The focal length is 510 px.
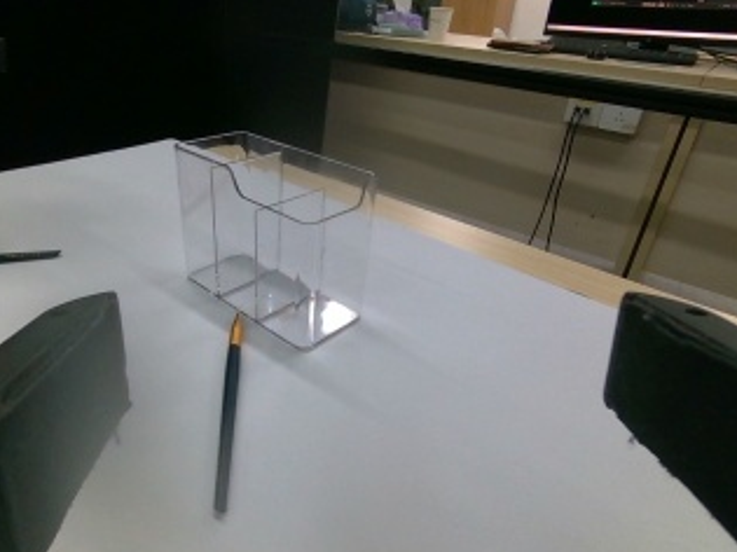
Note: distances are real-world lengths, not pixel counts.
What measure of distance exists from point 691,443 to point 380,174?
1735 mm

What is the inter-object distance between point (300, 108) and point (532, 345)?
46.29 inches

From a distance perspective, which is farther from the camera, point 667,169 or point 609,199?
point 609,199

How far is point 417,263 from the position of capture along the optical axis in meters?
0.422

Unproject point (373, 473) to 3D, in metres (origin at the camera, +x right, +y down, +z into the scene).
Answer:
(0.002, 0.091, 0.234)

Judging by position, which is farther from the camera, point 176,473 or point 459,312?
point 459,312

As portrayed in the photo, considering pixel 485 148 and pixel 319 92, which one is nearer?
pixel 319 92

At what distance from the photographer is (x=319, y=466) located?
23.3 cm

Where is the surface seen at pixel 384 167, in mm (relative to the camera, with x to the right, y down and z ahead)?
(51, -372, 1750)

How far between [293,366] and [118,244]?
0.692 feet

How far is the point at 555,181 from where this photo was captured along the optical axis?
1465 millimetres

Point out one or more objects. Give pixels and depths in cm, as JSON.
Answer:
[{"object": "holder", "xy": [274, 237], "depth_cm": 28.2}]

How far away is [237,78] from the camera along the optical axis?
1.135m

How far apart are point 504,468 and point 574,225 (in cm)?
138.0

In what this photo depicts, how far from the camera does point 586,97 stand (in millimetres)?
1060

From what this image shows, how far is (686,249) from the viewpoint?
138.3cm

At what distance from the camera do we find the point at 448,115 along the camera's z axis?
1568 mm

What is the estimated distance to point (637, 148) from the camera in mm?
1349
